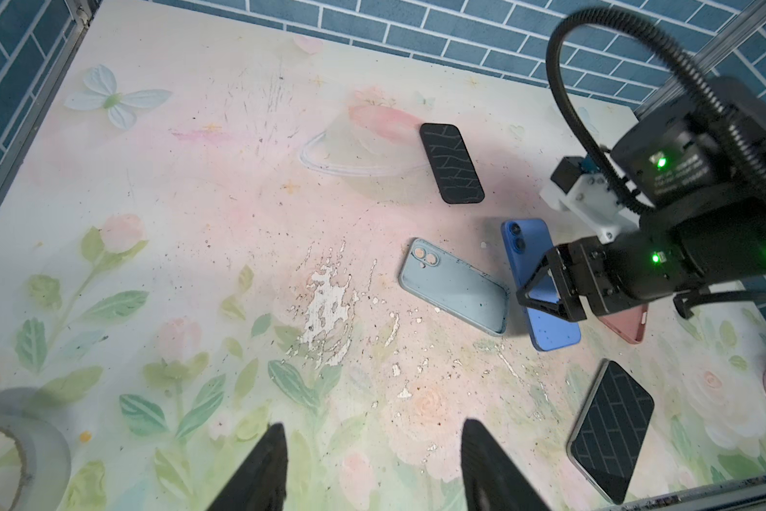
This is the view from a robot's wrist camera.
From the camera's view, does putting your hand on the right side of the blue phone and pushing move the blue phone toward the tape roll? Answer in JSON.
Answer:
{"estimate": "yes"}
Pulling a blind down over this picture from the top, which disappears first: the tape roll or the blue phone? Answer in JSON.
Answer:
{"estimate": "the blue phone"}
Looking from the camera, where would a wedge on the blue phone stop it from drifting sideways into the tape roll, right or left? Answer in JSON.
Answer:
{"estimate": "left"}
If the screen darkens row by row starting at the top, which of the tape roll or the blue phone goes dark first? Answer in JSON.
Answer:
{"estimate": "the blue phone"}
